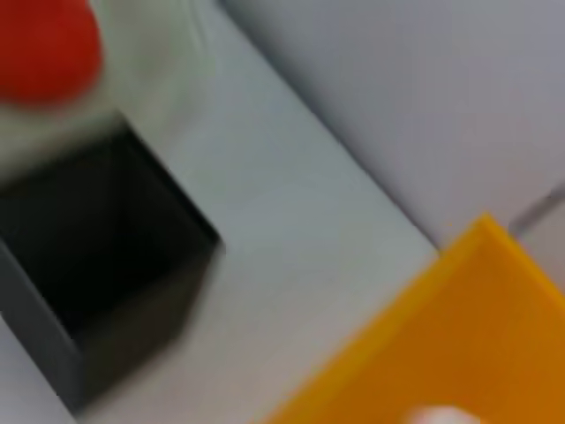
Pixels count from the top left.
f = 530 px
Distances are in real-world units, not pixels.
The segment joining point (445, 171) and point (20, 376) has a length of 29.9 cm.
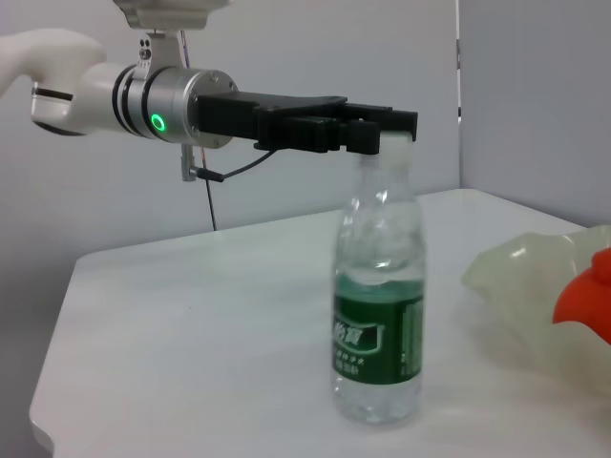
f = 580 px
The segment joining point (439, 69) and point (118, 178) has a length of 50.4 cm.
